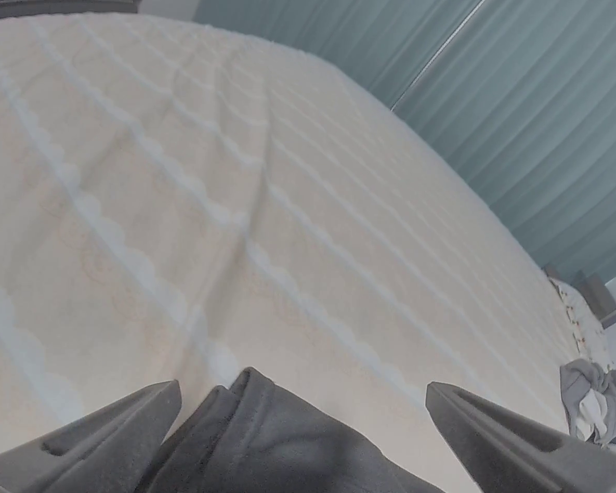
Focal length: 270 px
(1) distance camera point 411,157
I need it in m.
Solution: I'd say 0.691 m.
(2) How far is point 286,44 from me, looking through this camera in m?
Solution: 1.460 m, roughly.
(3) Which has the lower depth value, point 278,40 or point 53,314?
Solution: That's point 53,314.
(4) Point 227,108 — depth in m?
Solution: Around 0.311 m.
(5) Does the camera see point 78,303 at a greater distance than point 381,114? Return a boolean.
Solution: False
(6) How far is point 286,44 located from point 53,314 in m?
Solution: I'd say 1.879 m.
